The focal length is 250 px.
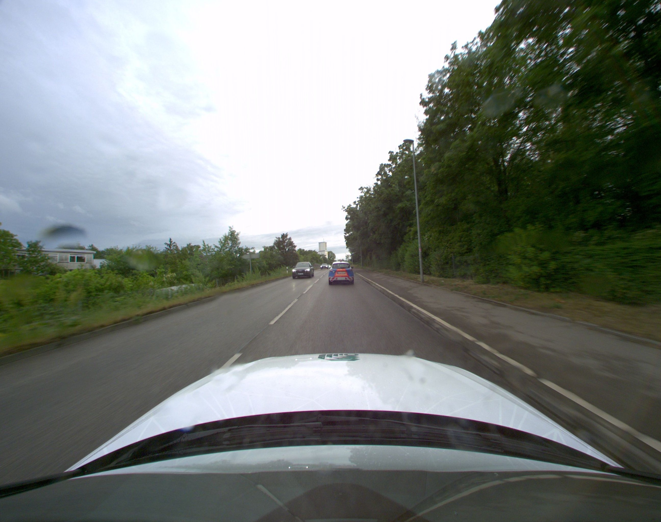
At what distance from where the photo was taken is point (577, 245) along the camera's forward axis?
667 cm

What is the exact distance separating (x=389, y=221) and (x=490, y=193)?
1261cm

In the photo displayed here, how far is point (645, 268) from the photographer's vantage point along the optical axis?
5.19 m

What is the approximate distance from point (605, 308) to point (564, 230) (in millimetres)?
3818

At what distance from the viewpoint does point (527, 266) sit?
310 inches

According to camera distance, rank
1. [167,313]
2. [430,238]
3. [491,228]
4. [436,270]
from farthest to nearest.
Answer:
[430,238]
[436,270]
[491,228]
[167,313]

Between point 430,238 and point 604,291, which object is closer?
point 604,291

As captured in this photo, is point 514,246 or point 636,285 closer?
point 636,285

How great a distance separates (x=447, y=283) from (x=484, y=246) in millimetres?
2237

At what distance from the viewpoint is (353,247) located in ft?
191

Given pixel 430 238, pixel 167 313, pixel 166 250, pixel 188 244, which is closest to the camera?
pixel 167 313

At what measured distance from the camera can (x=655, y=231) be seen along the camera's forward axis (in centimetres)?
542

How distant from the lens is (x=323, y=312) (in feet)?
24.0

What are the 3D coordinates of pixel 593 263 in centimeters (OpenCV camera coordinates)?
(623, 11, 597)

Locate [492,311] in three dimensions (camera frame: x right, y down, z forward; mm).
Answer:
(3886, 1269, 6107)

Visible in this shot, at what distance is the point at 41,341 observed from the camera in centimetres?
469

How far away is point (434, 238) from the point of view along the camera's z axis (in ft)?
54.7

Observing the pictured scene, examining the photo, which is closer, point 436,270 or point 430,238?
point 436,270

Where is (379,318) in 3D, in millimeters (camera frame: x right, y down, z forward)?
(1166, 1539, 6505)

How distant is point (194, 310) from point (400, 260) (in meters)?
19.7

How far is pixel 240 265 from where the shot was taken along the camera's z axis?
104 ft

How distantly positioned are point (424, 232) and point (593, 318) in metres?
15.4

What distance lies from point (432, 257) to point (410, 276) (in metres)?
1.81
